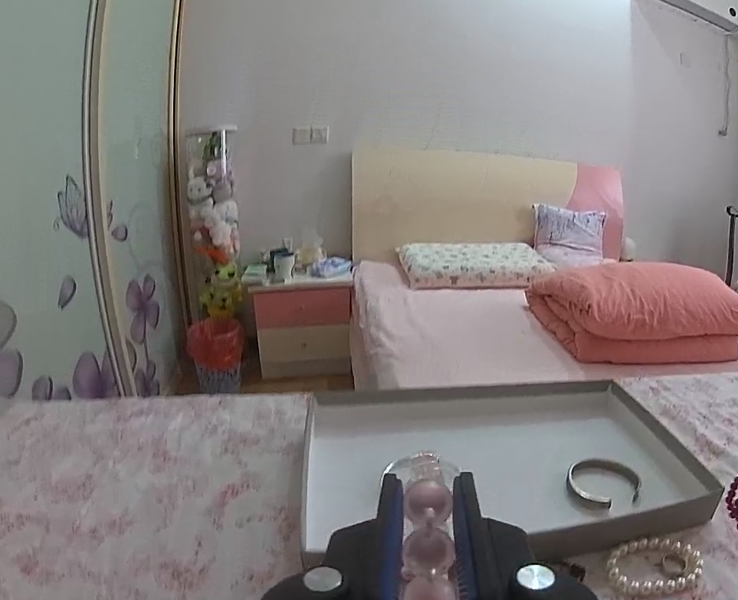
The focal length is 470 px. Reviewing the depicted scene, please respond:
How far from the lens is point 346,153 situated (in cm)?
225.1

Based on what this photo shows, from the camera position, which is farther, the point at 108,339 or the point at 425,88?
the point at 425,88

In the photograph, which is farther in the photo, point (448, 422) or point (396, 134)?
point (396, 134)

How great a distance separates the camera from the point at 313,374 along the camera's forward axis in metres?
2.154

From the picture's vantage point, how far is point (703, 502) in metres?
0.266

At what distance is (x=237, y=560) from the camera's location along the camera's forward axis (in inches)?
11.05

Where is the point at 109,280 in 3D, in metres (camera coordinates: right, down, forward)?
(-0.897, -0.098, 1.451)

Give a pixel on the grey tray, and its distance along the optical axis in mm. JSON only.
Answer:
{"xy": [660, 432], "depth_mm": 366}

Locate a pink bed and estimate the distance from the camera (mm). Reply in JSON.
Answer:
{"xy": [469, 333], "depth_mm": 1492}

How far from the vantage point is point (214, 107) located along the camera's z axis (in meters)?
2.119

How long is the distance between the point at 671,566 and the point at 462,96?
2.335 m

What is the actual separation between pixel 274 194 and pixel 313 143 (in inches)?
12.21

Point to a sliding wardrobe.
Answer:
(8, 179)

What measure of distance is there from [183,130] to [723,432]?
7.865 feet

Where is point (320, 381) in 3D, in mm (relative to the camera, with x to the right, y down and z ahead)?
(-220, 362, 2094)

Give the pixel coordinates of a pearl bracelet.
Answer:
(652,566)

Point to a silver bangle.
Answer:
[603, 483]

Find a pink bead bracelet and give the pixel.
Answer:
[428, 555]

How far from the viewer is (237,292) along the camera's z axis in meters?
2.128

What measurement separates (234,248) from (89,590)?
6.701 feet

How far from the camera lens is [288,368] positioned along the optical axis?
2141mm

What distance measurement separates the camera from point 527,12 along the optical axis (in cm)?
209.4
